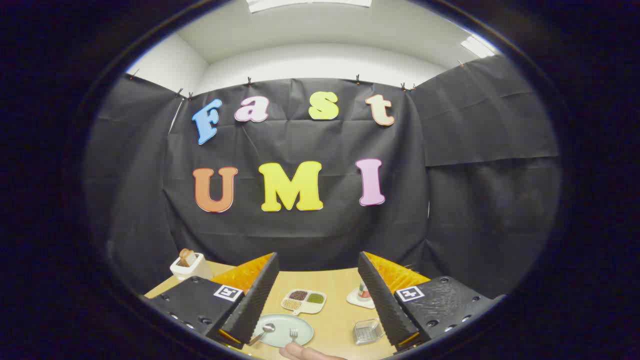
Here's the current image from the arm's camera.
Say how much deeper the table seen at <335, 280> sits than the divided white dish seen at <304, 301>. I need it in mm. No need to be exact. Write numbers in words. One hundred eighty millimetres
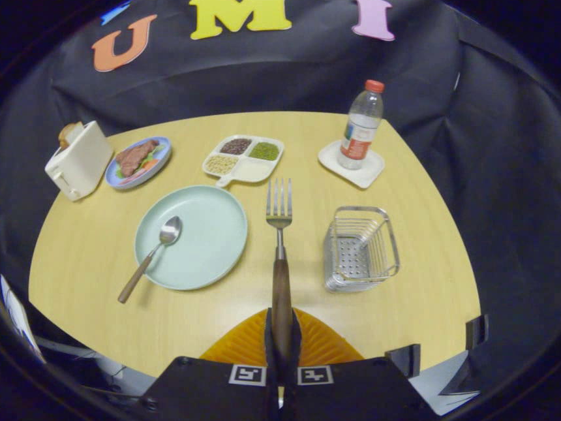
Say how much deeper point <221, 110> sits than the smooth matt plate seen at <211, 254>. I need it in mm. No need to be exact. Write numbers in words. Three hundred seventy-eight millimetres
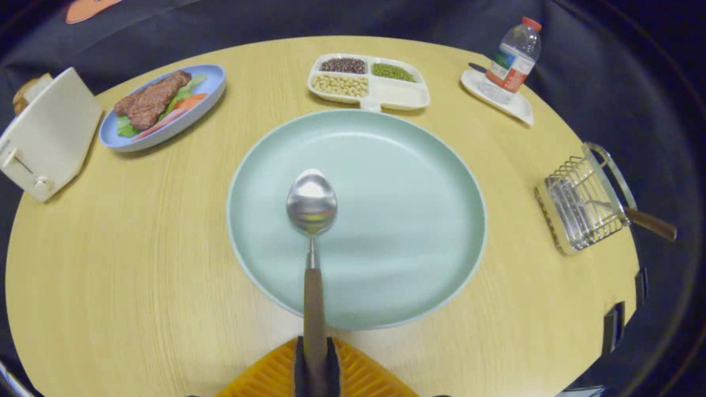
Say how much deeper the pale green plate seen at <412, 210> sits than point <300, 306>. I need it in mm. No need to be exact. Write numbers in words. Sixty-five millimetres
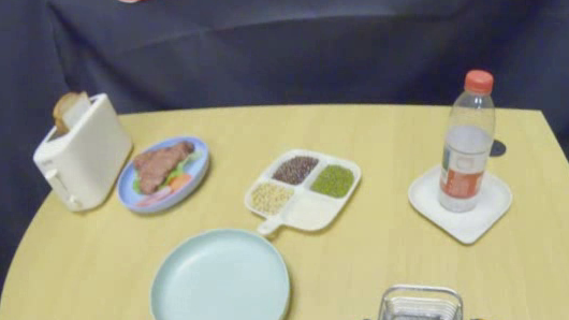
Say how much deeper point <296, 211> sits than the table seen at <380, 245>. I need it in mm. No need to be exact. Write numbers in words. Seventy-seven millimetres
